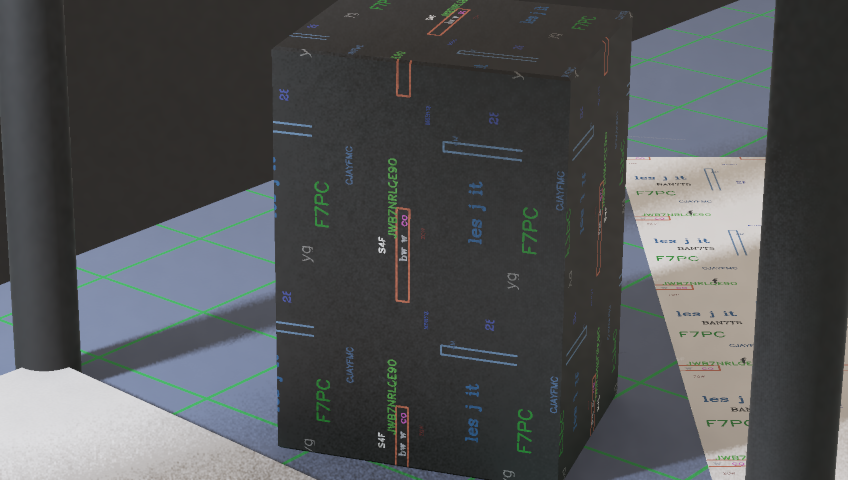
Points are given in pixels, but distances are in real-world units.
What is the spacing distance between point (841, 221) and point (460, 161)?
0.16 meters

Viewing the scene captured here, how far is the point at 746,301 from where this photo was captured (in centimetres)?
79.8

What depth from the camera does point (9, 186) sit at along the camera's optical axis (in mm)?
705

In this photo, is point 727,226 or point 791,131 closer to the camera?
point 791,131

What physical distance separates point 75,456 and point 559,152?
163 millimetres

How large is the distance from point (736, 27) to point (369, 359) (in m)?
0.48

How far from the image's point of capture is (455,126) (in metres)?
0.64

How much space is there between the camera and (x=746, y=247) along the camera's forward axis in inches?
33.22

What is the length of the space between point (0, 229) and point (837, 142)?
2.64 m

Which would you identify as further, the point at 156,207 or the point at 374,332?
the point at 156,207

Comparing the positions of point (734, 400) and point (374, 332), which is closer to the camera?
point (374, 332)

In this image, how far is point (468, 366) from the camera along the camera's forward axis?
0.66 metres

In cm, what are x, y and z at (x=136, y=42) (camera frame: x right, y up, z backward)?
(-46.5, 32.0, -384.8)

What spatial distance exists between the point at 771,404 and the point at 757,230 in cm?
33.9

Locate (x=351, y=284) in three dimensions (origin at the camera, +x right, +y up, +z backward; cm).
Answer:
(-2.0, -1.2, -66.6)

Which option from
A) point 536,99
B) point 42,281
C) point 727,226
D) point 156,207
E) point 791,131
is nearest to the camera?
point 791,131

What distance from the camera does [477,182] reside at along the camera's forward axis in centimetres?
64.3

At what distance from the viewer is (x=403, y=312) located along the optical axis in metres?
0.66

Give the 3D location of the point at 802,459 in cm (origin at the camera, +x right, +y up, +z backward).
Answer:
(8.4, -4.9, -52.8)

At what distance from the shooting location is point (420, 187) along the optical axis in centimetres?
64.9

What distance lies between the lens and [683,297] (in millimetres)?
801

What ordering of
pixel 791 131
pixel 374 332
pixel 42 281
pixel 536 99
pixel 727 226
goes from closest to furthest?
pixel 791 131 < pixel 536 99 < pixel 374 332 < pixel 42 281 < pixel 727 226

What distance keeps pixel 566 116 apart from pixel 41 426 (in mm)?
182
